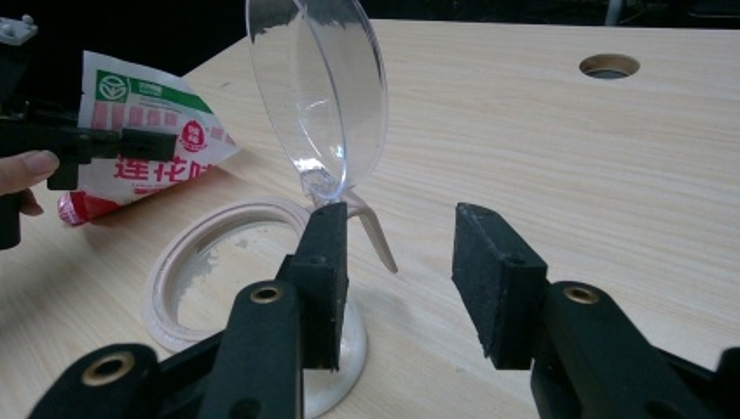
The real-world distance between the point at (609,123) and the point at (475,135) is approximately 0.104 metres.
The vector from the point at (239,315) to the point at (459,344) has a length of 0.170 metres.
Behind the point at (239,315), at a greater camera distance, sits the point at (208,177), by 0.307 metres.
The camera sees the point at (609,123) at a depth of 0.302 metres.
